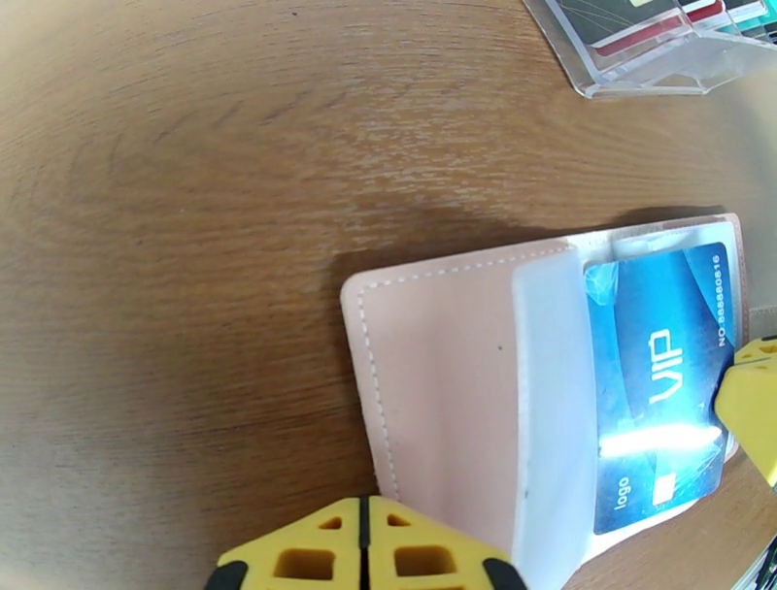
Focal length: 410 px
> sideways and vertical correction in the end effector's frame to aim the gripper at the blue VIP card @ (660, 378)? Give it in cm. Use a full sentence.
The in-plane displacement from the gripper axis to the blue VIP card @ (660, 378) amounts to 7.9 cm right and 2.5 cm up.
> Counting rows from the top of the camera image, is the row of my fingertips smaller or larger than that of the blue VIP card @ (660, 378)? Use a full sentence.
The row number is larger for the fingertips.
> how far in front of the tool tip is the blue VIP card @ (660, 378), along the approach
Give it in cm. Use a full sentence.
The axial distance from the jaws to the blue VIP card @ (660, 378) is 1.3 cm.
